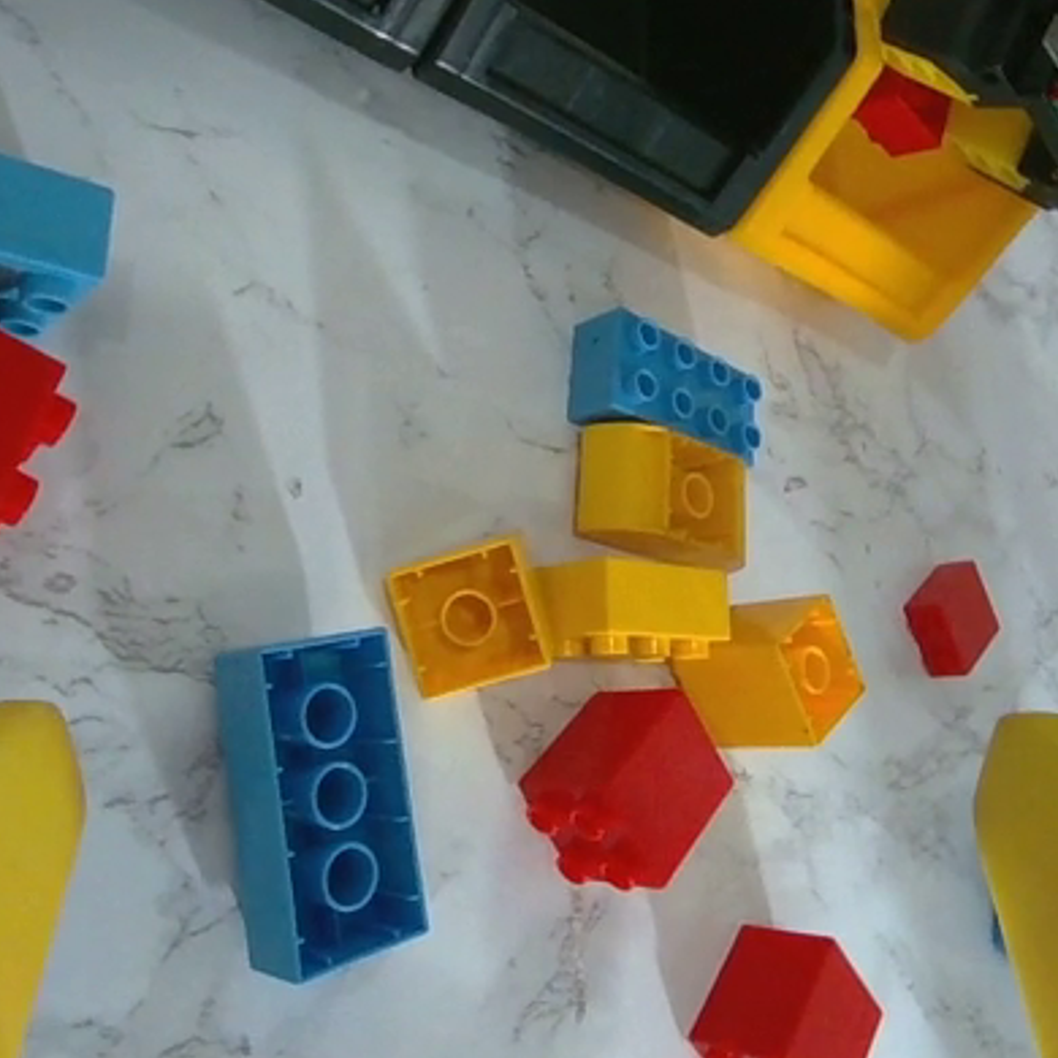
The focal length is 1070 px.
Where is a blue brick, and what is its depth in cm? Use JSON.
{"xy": [332, 885], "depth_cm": 21.4}
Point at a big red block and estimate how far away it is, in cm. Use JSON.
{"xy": [633, 782], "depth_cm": 25.5}
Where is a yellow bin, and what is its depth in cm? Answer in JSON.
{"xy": [921, 221], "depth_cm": 41.5}
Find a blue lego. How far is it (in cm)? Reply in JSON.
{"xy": [6, 234], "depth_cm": 18.4}
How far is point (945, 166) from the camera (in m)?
0.413
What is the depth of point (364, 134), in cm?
28.4
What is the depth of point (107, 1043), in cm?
19.6
